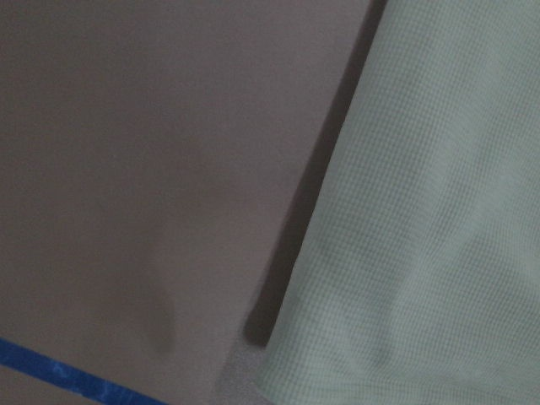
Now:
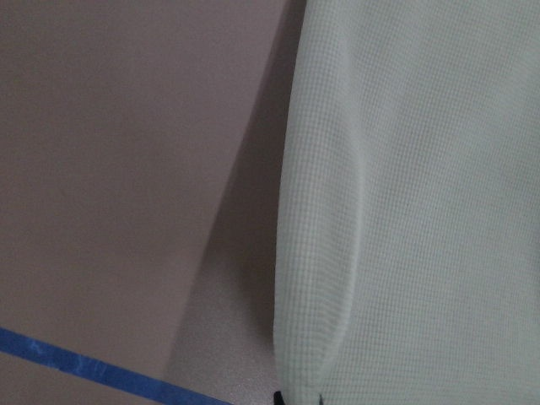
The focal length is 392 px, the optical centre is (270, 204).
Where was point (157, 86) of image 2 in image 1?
[207, 92]
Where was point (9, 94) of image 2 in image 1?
[45, 92]
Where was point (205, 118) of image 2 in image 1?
[257, 130]
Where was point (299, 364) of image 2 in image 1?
out of view
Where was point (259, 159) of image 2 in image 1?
[312, 179]
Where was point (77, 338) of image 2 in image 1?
[103, 362]
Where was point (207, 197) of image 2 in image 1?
[253, 218]
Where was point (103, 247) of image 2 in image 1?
[137, 266]
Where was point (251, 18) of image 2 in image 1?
[317, 20]
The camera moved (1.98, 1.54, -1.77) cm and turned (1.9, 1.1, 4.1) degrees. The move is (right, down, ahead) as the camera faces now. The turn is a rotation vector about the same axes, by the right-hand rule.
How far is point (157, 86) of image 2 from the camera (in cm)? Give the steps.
Same point in image 1: (207, 92)
Lens distortion: small
With the camera's turn undone = (207, 92) rotated by (-1.9, -1.1, -4.1) degrees = (192, 111)
Shift in x = 192 - 157 = 35 px
Pixels from centre = 192 - 270 = -78 px
Depth = (focal length × move right - pixels from centre × move ahead) / shift = (392 × 1.98 - (-78) × (-1.77)) / 35 = (776.16 - 138.06) / 35 = 638.1 / 35 = 18.2 cm
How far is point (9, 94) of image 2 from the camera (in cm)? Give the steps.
Same point in image 1: (45, 92)
Lens distortion: small
With the camera's turn undone = (45, 92) rotated by (-1.9, -1.1, -4.1) degrees = (30, 121)
Shift in y = 121 - 94 = 27 px
Pixels from centre = 121 - 204 = -83 px
Depth = (focal length × move down - pixels from centre × move ahead) / shift = (392 × 1.54 - (-83) × (-1.77)) / 27 = (603.68 - 146.91) / 27 = 456.77 / 27 = 16.9 cm
